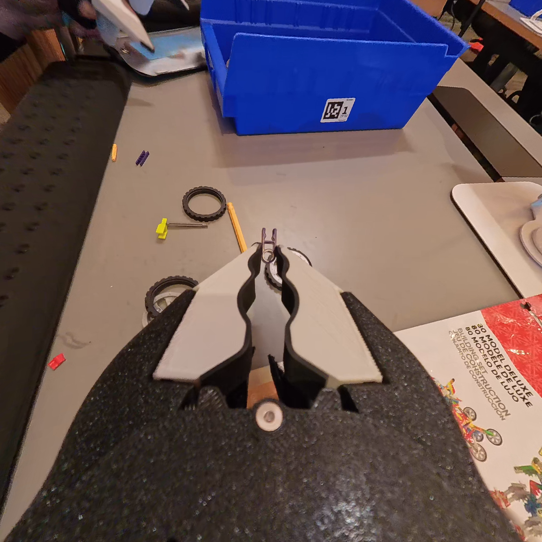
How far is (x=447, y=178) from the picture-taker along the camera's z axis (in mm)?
315

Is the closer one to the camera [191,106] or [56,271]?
[56,271]

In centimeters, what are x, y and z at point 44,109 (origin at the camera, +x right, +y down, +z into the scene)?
(-25.1, -17.8, 25.2)

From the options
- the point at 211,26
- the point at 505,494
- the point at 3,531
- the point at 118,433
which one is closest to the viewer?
the point at 118,433

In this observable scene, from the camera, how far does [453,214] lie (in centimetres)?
28.2

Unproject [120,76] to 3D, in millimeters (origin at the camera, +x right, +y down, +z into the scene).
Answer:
(-205, -264, 309)

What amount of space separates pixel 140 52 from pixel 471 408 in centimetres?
58.3

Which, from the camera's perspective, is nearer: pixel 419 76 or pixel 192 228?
pixel 192 228

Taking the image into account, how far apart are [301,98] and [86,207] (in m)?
0.268

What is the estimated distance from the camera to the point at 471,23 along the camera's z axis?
5.276ft

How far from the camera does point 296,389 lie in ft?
0.554

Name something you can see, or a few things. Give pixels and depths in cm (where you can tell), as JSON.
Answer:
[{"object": "small dark connector", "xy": [268, 240]}, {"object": "printed booklet", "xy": [439, 366], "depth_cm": 18.9}, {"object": "loose black tyre ring", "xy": [204, 204]}, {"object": "white tray", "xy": [483, 211], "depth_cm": 28.6}, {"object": "grey table", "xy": [352, 205], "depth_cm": 26.9}, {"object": "long yellow rod", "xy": [234, 223], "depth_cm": 23.1}]

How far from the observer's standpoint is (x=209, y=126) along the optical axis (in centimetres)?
30.6

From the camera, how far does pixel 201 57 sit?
1.218ft

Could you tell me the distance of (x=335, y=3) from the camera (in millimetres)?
354

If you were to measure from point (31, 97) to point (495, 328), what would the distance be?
1.774ft

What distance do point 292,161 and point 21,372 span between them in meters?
0.317

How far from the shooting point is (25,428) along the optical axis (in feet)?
0.470
